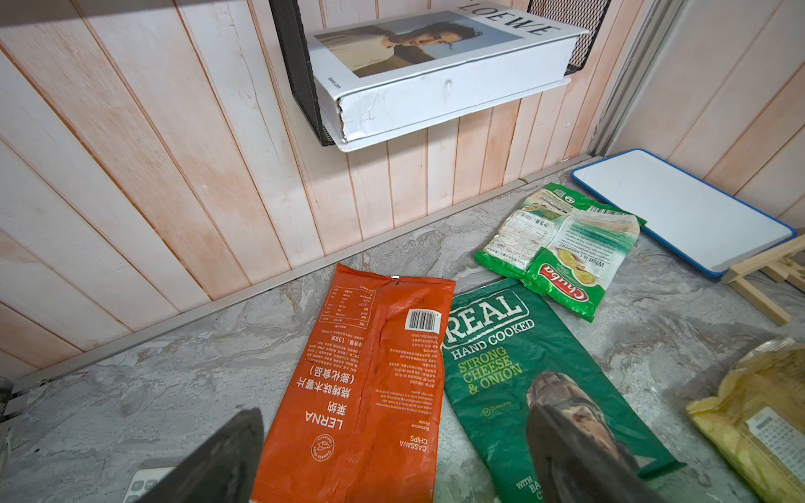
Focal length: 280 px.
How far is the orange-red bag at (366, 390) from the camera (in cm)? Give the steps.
Physical size ≈ 18.8 cm
Edge pixels: (290, 382), (441, 398)
Size in the image = √((441 - 290)² + (398 - 382)²) = 152 px
Depth = focal length · physical size / size in the image = 280 · 18.8 / 152 = 34.6 cm
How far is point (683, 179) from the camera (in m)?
0.557
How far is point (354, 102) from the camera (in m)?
0.216
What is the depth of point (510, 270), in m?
0.434
